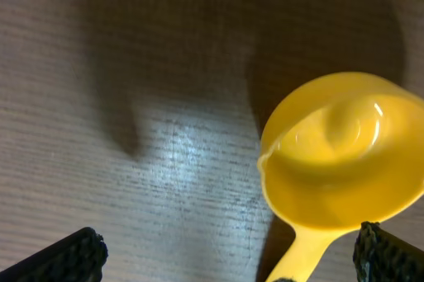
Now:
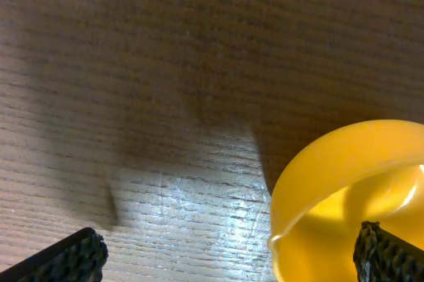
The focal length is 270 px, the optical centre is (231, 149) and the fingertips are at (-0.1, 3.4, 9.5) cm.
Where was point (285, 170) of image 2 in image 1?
[271, 115]
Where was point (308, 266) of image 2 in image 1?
[292, 199]
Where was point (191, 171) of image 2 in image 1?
[197, 121]
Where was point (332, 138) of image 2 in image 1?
[307, 85]
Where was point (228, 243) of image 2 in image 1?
[226, 186]
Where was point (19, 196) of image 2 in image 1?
[60, 141]
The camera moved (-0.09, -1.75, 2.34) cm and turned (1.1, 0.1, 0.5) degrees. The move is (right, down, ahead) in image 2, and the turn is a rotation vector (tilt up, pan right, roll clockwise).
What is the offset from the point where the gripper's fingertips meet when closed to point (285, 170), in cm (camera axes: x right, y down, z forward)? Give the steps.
Same point in image 1: (271, 115)
Lens distortion: small
Without the rotation = (271, 115) rotated by (-1.1, -0.1, -0.5) degrees = (270, 120)
Parallax in y = 120 − 170 = -50 px
Pixels from centre = 120 − 149 = -29 px
Depth = (focal length × move down − pixels from centre × move ahead) / parallax = (270 × (-1.75) − (-29) × 2.34) / (-50) = (-472.5 − (-67.86)) / (-50) = -404.64 / (-50) = 8.1 cm
Right of the camera = (x − centre x) × depth / focal length = (285 − 231) × 8.1 / 270 = 1.6 cm
Down from the camera = (y − centre y) × depth / focal length = (170 − 149) × 8.1 / 270 = 0.6 cm
Offset = (right, down, depth) − fingertips = (1.6, 0.6, 8.1) − (-0.1, 3.4, 9.5) = (1.7, -2.8, -1.4) cm
Between the fingers? no
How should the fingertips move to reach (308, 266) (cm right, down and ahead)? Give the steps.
Same point in image 1: (292, 199)
Lens distortion: small
Without the rotation = (292, 199) rotated by (-1.1, -0.1, -0.5) degrees = (292, 204)
Parallax in y = 204 − 266 = -62 px
Pixels from centre = 204 − 149 = 55 px
Depth = (focal length × move down − pixels from centre × move ahead) / parallax = (270 × (-1.75) − 55 × 2.34) / (-62) = (-472.5 − 128.7) / (-62) = -601.2 / (-62) = 9.7 cm
Right of the camera = (x − centre x) × depth / focal length = (308 − 231) × 9.7 / 270 = 2.8 cm
Down from the camera = (y − centre y) × depth / focal length = (266 − 149) × 9.7 / 270 = 4.2 cm
Offset = (right, down, depth) − fingertips = (2.8, 4.2, 9.7) − (-0.1, 3.4, 9.5) = (2.9, 0.8, 0.2) cm
Between the fingers? maybe
